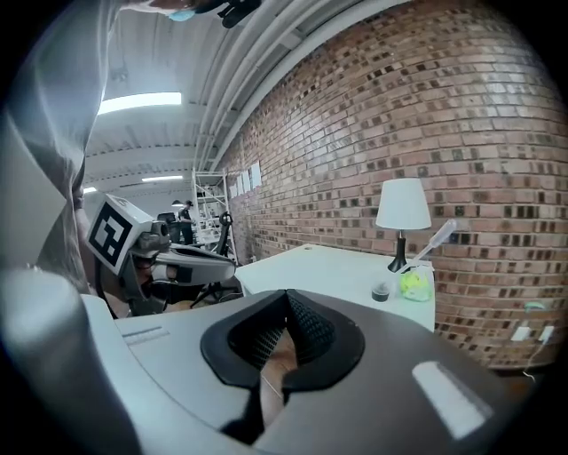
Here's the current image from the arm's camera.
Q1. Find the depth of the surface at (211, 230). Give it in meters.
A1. 2.530 metres

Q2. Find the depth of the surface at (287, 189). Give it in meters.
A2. 1.146 metres

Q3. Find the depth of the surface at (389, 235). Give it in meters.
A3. 0.593 metres

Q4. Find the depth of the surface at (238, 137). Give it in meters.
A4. 1.852 metres

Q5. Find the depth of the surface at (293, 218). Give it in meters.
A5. 1.145 metres

